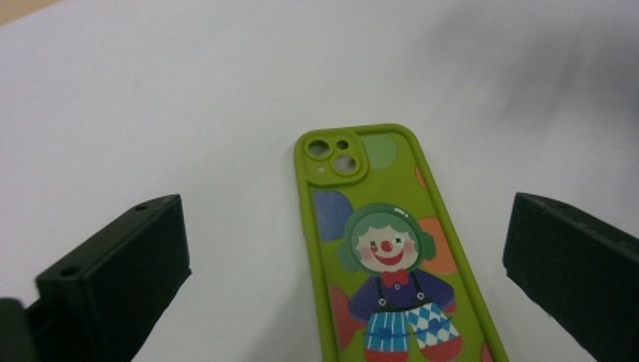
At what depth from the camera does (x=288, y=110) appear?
231 mm

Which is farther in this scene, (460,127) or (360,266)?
(460,127)

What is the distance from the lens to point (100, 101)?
0.748 feet

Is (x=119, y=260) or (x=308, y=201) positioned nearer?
(x=119, y=260)

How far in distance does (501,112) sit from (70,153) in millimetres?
293

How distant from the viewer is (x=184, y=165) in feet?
0.661

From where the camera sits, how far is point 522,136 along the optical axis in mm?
227

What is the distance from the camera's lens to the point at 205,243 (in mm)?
174

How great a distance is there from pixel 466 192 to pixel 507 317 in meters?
0.072

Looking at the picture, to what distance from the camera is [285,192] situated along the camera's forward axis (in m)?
0.194

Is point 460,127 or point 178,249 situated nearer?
point 178,249

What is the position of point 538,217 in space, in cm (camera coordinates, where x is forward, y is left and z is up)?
(7.0, -4.8, -0.8)

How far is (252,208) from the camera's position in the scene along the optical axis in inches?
7.34

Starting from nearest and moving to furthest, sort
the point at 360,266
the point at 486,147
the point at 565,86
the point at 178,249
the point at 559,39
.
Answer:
the point at 178,249, the point at 360,266, the point at 486,147, the point at 565,86, the point at 559,39

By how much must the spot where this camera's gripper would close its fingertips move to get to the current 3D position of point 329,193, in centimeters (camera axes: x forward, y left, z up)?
(7.0, 0.4, 0.0)

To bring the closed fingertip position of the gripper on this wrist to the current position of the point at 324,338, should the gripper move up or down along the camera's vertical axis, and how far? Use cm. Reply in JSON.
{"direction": "down", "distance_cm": 6.2}

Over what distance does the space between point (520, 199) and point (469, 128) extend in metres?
0.167

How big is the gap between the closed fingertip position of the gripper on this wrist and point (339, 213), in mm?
64

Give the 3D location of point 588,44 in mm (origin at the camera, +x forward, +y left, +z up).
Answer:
(288, -239, 121)

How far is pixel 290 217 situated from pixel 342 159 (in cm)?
4.7

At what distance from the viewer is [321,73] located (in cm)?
25.5

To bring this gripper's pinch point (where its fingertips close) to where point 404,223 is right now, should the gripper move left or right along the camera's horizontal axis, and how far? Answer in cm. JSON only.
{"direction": "right", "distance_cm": 3.6}

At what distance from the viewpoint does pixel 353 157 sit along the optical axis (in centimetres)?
19.4

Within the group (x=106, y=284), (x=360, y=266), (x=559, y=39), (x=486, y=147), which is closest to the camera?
(x=106, y=284)

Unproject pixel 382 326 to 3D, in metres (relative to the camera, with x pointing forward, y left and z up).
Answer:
(0.146, -0.028, -0.065)

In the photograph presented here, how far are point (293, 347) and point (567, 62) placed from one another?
0.309 metres

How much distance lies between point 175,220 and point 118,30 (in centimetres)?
27.4
